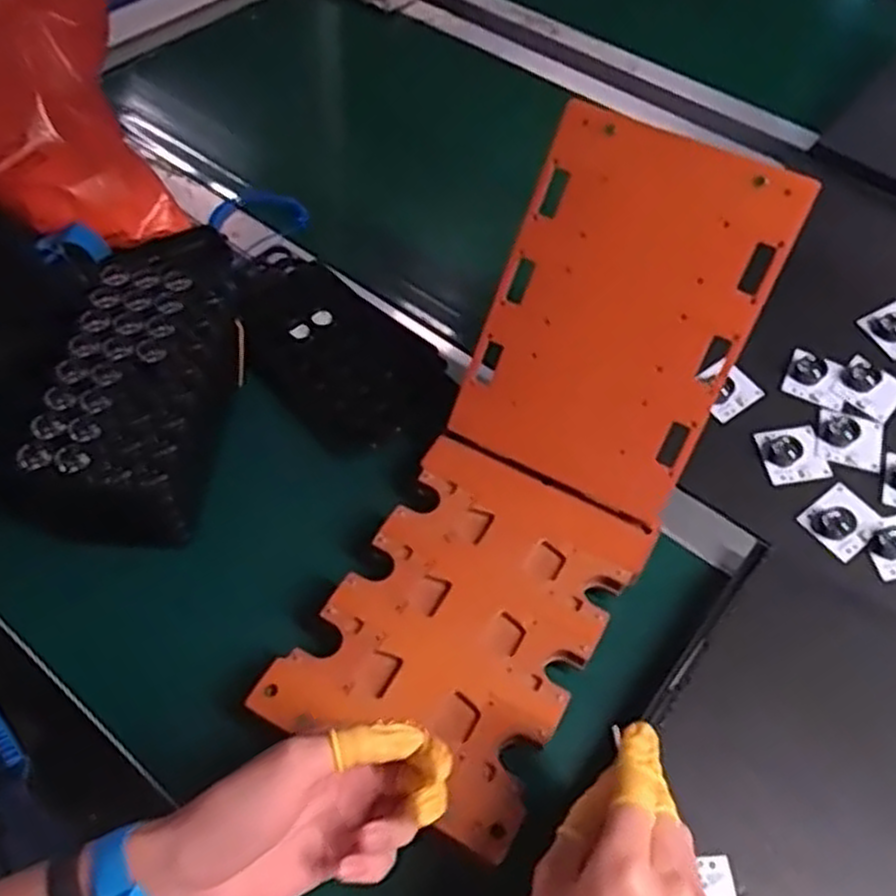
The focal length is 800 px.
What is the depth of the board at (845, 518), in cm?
59.4
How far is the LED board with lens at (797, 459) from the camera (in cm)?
62.6
